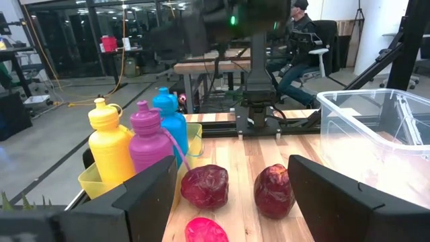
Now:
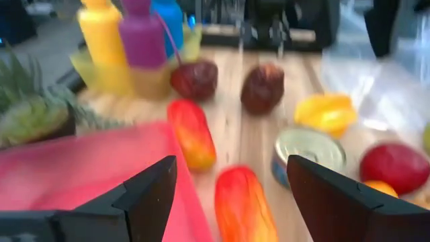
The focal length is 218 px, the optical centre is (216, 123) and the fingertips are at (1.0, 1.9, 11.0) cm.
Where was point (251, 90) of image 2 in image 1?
[266, 193]
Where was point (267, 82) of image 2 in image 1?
[280, 184]
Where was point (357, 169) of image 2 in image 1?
out of view
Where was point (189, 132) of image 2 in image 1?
out of view
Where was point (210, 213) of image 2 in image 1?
out of view
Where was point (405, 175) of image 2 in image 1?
out of view
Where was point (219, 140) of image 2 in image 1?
out of view
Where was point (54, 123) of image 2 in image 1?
out of view
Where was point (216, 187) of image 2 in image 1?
out of view
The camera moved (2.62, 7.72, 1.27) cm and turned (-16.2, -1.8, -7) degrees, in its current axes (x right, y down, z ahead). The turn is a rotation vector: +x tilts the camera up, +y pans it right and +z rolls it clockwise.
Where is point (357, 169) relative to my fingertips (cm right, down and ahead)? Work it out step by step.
In image 1: out of view, so can't triangulate
Estimated depth ≈ 29.7 cm
Right of the camera ≈ 19.4 cm
Down from the camera ≈ 6.3 cm
From the fingertips = (right, down, depth) - fingertips = (19.4, 6.3, 29.7) - (1.0, 1.9, 11.0) = (18.4, 4.4, 18.7) cm
Between the fingers? no
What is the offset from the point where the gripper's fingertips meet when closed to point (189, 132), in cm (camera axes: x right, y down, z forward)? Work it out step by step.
In image 1: out of view, so can't triangulate
Estimated depth ≈ 27.4 cm
Right of the camera = (x - centre x) × depth / focal length = (189 - 216) × 27.4 / 218 = -3.4 cm
Down from the camera = (y - centre y) × depth / focal length = (132 - 123) × 27.4 / 218 = 1.1 cm
From the fingertips = (right, down, depth) - fingertips = (-3.4, 1.1, 27.4) - (1.0, 1.9, 11.0) = (-4.4, -0.8, 16.4) cm
Between the fingers? no
